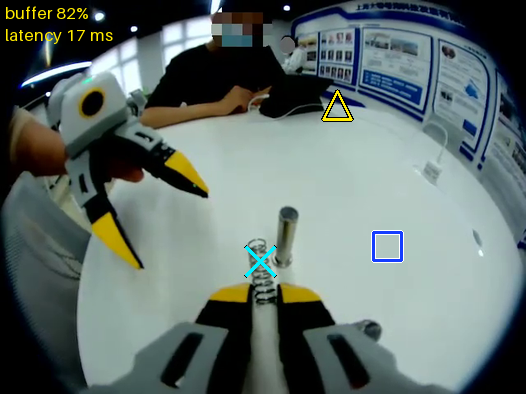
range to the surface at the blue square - 14.1 cm
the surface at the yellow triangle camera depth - 58.7 cm
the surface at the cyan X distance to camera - 13.7 cm
